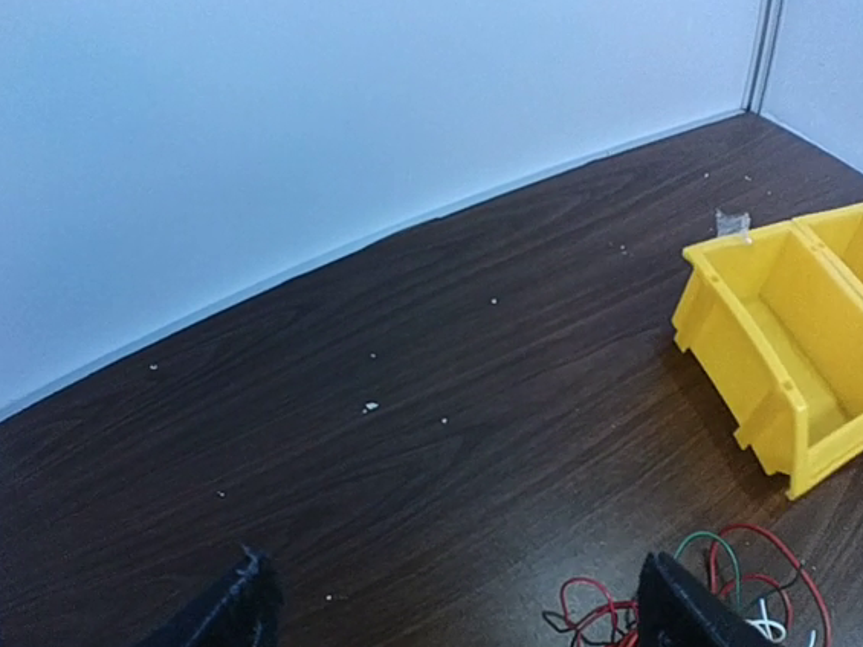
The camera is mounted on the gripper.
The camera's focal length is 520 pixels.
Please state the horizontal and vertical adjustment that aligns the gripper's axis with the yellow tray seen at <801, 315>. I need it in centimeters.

28.5 cm right / 5.9 cm down

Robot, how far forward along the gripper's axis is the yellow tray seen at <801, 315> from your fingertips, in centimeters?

27.0 cm

